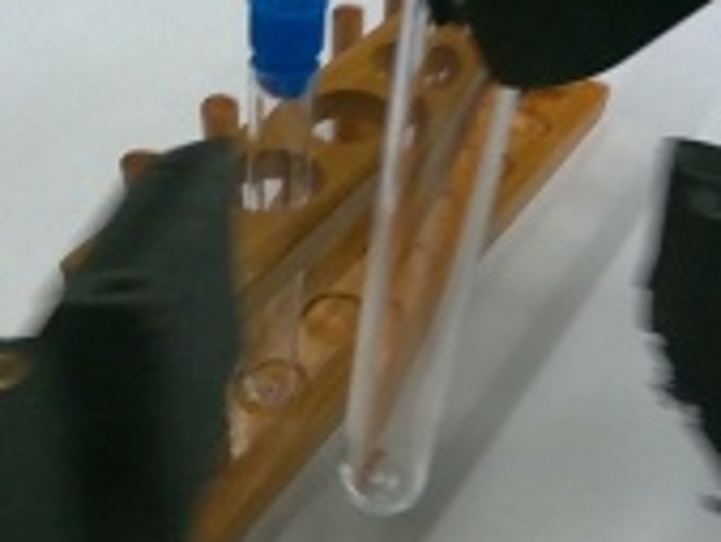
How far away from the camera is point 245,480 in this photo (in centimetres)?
23.3

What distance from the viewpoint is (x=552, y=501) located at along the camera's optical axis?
0.251 m

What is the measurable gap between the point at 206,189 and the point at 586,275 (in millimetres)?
236

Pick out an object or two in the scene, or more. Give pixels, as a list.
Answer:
- blue-capped test tube (424, 245)

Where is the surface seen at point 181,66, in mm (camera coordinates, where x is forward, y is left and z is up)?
(382, 75, 86)

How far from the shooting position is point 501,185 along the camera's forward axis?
318mm

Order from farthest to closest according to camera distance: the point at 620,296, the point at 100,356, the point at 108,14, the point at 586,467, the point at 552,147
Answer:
the point at 108,14 > the point at 552,147 > the point at 620,296 > the point at 586,467 > the point at 100,356

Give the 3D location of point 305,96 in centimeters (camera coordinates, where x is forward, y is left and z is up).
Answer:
(19.1, 1.2, 3.7)

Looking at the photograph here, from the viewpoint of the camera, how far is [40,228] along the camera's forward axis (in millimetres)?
310

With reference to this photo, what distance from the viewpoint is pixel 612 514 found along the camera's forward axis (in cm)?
25.0

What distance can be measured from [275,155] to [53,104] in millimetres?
190

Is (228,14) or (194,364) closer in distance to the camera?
(194,364)

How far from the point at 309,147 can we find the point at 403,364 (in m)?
0.084

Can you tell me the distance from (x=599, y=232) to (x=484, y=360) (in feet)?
0.249

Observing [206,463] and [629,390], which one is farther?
[629,390]

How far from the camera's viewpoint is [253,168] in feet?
0.669

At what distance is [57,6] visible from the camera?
0.409 meters

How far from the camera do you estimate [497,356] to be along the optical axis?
28.5 cm
